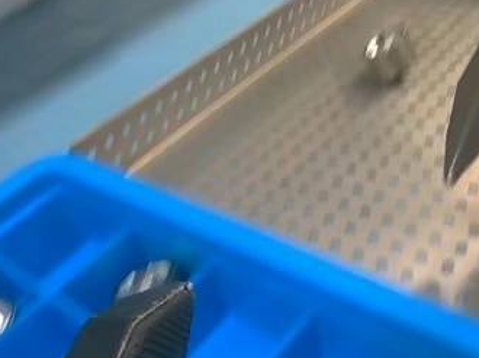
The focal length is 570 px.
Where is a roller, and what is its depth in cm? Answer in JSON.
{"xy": [386, 55], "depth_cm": 40.3}
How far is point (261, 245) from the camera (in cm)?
23.2
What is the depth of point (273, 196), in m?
0.351
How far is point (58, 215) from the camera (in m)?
0.299
